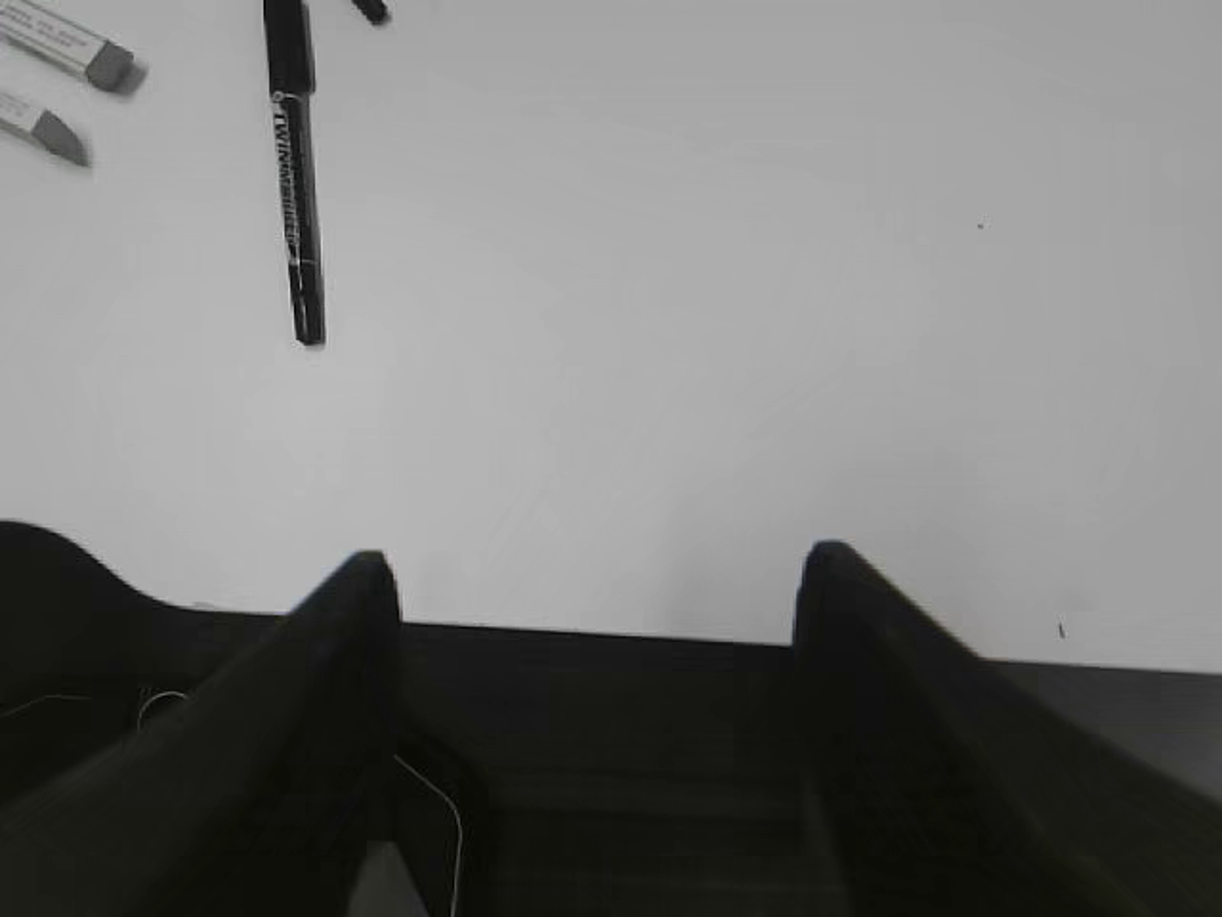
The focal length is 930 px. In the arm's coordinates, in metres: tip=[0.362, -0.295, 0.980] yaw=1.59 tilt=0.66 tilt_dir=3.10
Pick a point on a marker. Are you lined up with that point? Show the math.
Marker: at (23, 119)
Spot straight below the gripper: (567, 632)
Offset right in the image ≈ -0.186 m
Offset up in the image ≈ 0.174 m
Image right, in the arm's axes = (cos(yaw), sin(yaw)) = (cos(1.59), sin(1.59)) = (-0.019, 1.000)
Image up, in the arm's axes = (-sin(yaw), cos(yaw)) = (-1.000, -0.019)
Move = offset right * image right + offset up * image up = -0.186 * (-0.019, 1.000) + 0.174 * (-1.000, -0.019) = (-0.170, -0.189) m
New position = tip + move = (0.362, -0.295) + (-0.170, -0.189) = (0.192, -0.484) m
Distance to move = sqrt((-0.170)^2 + (-0.189)^2) = 0.254 m
Lined up (within 0.02 m)? 0.254 >= 0.02, so no
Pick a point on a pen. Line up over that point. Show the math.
Pen: at (291, 75)
Spot straight below the gripper: (567, 632)
Offset right in the image ≈ -0.100 m
Offset up in the image ≈ 0.200 m
Image right, in the arm's axes = (cos(yaw), sin(yaw)) = (cos(1.59), sin(1.59)) = (-0.019, 1.000)
Image up, in the arm's axes = (-sin(yaw), cos(yaw)) = (-1.000, -0.019)
Move = offset right * image right + offset up * image up = -0.100 * (-0.019, 1.000) + 0.200 * (-1.000, -0.019) = (-0.198, -0.104) m
New position = tip + move = (0.362, -0.295) + (-0.198, -0.104) = (0.164, -0.399) m
Distance to move = sqrt((-0.198)^2 + (-0.104)^2) = 0.224 m
Lined up already (within 0.02 m)? 0.224 >= 0.02, so no
